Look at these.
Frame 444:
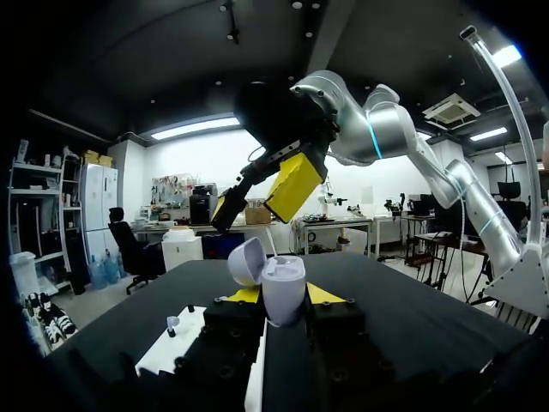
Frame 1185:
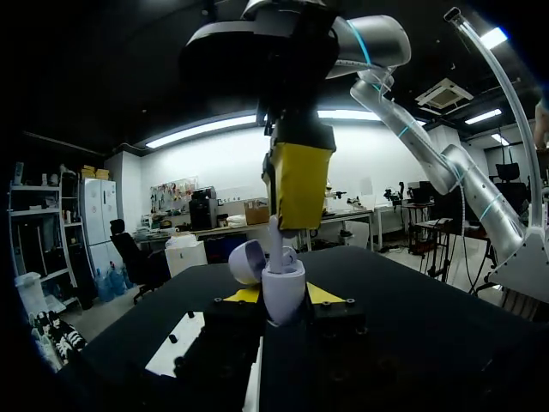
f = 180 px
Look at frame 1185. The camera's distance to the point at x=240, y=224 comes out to eight feet.
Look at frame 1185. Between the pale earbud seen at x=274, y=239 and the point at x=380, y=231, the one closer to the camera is the pale earbud seen at x=274, y=239.
